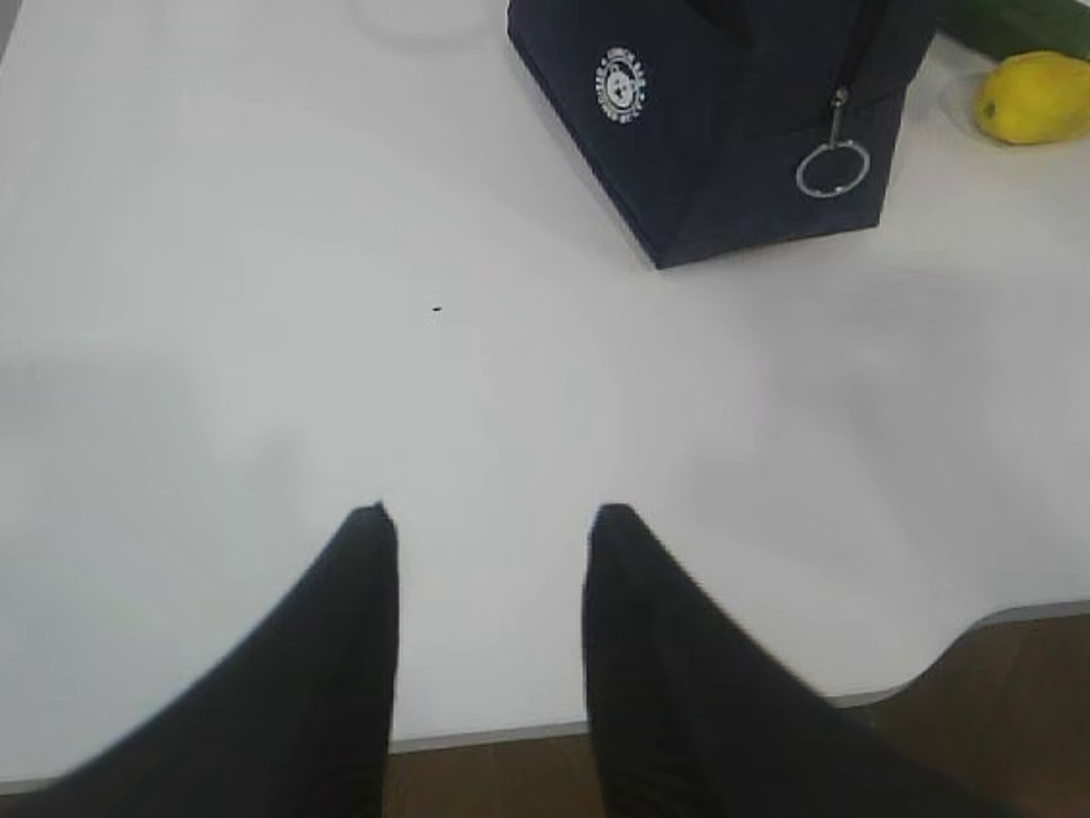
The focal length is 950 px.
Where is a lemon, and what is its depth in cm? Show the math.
Location: (1033, 103)
Opposite edges: (1032, 53), (1032, 143)
Size in pixels = 143 - 53 = 90 px
Actual size: about 4.7 cm
Depth = focal length * actual size / size in pixels = 950 * 4.7 / 90 = 49.6 cm
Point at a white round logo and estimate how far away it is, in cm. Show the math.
Location: (620, 76)
Opposite edges: (621, 49), (621, 122)
Size in pixels = 122 - 49 = 73 px
Actual size: about 3.4 cm
Depth = focal length * actual size / size in pixels = 950 * 3.4 / 73 = 44.2 cm
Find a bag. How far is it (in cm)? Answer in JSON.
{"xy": [724, 45], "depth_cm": 37.6}
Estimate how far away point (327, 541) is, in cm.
38.3
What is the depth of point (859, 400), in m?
0.41
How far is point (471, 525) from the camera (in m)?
0.38
